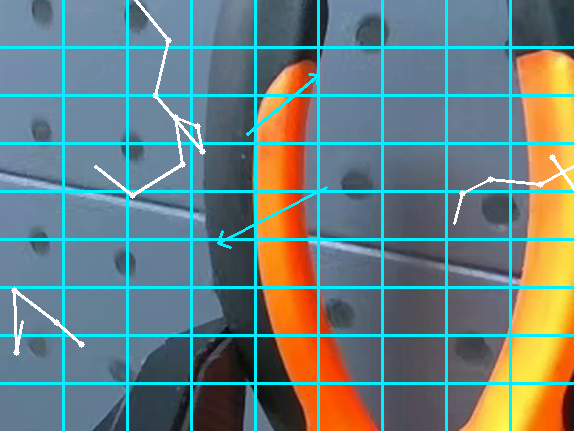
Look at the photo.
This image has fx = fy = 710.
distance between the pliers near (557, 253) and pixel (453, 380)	4.2 cm
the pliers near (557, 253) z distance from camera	8.7 cm
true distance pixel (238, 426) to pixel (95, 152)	8.5 cm
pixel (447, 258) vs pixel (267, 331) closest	Pixel (267, 331)
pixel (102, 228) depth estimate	15.7 cm
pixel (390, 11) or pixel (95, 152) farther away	Pixel (95, 152)
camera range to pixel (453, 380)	12.1 cm
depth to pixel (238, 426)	8.9 cm
